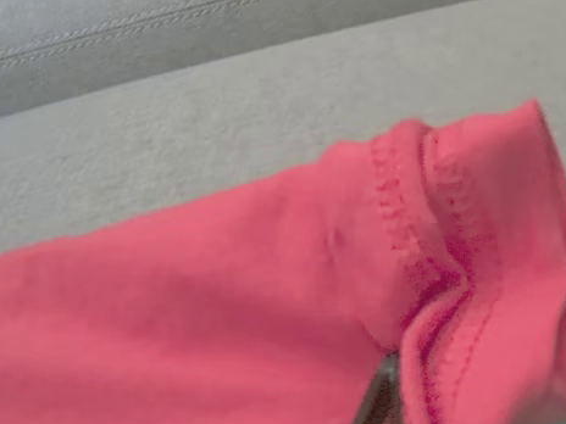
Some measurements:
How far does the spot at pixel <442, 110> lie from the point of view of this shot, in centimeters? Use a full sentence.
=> Seen from the camera, the spot at pixel <442, 110> lies at a depth of 18.0 cm.
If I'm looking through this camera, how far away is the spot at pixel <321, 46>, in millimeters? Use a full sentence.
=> The camera is separated from the spot at pixel <321, 46> by 254 mm.
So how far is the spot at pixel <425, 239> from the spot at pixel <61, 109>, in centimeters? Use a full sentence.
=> The distance separating the spot at pixel <425, 239> and the spot at pixel <61, 109> is roughly 20.8 cm.
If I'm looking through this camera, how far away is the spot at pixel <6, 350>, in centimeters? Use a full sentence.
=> The camera is separated from the spot at pixel <6, 350> by 12.8 cm.
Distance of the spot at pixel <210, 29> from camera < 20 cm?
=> No.
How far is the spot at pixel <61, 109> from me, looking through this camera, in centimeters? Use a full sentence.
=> The spot at pixel <61, 109> appears at a camera distance of 26.7 cm.
